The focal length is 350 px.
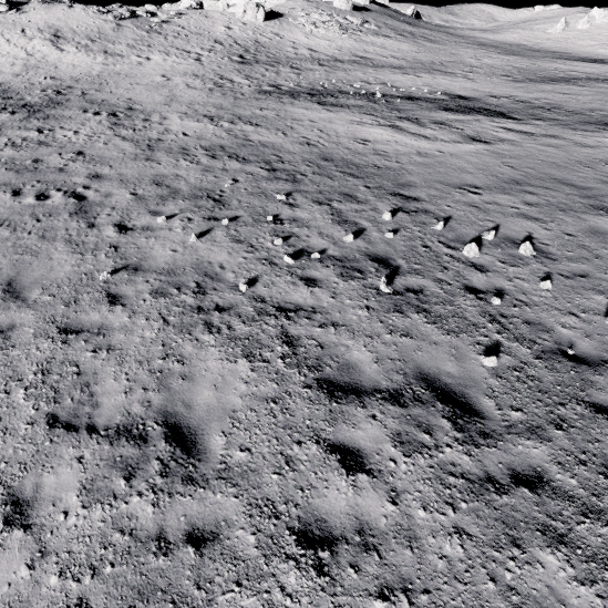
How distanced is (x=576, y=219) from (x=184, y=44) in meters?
43.7

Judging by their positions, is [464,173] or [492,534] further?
[464,173]

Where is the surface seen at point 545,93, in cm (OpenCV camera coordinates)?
(1880, -1638, 2622)

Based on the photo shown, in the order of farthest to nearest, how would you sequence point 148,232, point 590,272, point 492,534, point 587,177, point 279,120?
point 279,120
point 587,177
point 148,232
point 590,272
point 492,534

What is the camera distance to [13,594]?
3930mm

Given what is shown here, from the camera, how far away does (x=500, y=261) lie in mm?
8489

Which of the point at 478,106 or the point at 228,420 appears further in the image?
the point at 478,106

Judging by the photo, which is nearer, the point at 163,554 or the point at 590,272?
the point at 163,554

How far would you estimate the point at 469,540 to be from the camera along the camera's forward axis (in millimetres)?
4042

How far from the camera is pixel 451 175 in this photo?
13.1m

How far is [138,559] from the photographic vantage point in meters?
4.10

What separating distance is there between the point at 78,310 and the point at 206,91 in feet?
80.1

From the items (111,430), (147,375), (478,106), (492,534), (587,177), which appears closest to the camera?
(492,534)

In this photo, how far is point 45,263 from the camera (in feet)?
29.2

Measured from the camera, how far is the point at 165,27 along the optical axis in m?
42.0

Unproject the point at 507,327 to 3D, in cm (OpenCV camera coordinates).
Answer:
(398, 45, 672)

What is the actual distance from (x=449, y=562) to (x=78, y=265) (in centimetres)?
934

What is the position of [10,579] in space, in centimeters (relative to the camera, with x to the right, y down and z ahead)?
(-312, 294, 403)

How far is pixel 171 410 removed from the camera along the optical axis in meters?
5.57

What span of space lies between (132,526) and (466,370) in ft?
17.3

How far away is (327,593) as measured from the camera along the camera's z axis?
377 centimetres

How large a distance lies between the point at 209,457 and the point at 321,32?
5692 centimetres

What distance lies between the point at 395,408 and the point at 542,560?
235 cm
